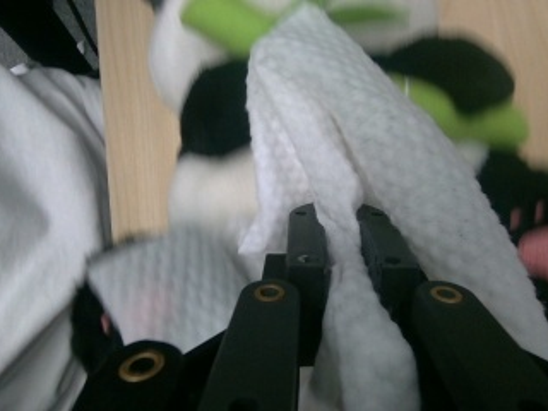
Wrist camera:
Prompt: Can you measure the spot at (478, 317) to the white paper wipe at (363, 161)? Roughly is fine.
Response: Just about 6 cm.

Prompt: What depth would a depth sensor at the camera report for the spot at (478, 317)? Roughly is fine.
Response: The depth is 6 cm.

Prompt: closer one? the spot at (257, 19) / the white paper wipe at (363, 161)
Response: That would be the white paper wipe at (363, 161).

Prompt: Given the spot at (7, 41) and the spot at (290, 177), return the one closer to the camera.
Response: The spot at (290, 177), it seems.

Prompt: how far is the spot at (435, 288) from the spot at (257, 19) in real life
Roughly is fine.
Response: It's about 13 cm.

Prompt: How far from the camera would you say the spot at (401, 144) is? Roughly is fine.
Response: 10 cm or so.

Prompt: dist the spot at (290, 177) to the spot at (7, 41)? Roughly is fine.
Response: Roughly 139 cm.

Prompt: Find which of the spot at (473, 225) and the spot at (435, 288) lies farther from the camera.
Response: The spot at (473, 225), by depth.

